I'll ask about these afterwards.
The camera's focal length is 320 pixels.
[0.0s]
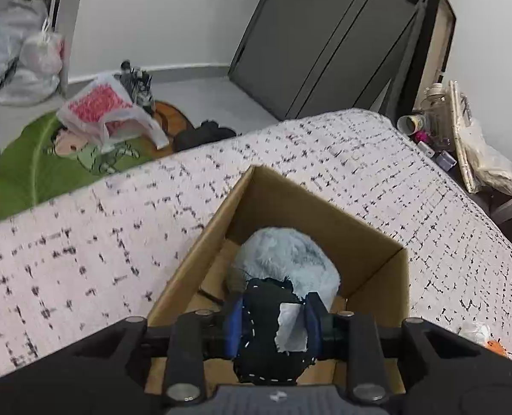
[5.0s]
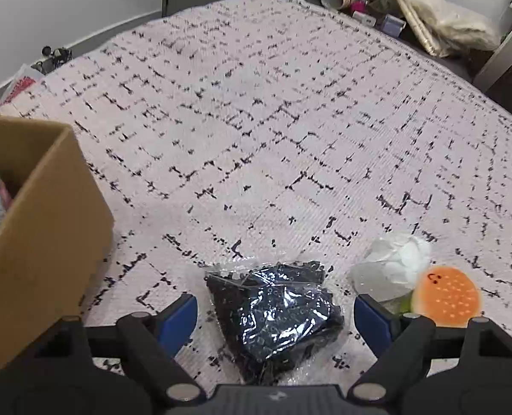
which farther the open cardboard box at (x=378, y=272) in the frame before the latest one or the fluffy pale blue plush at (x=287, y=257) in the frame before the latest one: open cardboard box
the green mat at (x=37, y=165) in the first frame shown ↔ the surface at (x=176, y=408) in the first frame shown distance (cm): 99
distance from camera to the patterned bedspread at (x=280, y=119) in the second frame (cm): 28
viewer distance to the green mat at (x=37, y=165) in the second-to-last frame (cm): 79
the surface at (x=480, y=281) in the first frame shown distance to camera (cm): 43
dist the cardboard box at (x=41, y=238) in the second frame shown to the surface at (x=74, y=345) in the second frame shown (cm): 7
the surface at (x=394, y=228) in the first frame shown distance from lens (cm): 42
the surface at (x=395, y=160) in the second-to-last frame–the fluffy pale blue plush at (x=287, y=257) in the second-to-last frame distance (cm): 46
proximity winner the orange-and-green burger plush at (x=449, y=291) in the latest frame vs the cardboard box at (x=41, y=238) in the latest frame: cardboard box
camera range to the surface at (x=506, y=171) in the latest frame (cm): 30
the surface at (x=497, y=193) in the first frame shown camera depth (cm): 78
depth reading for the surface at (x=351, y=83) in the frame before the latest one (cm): 124
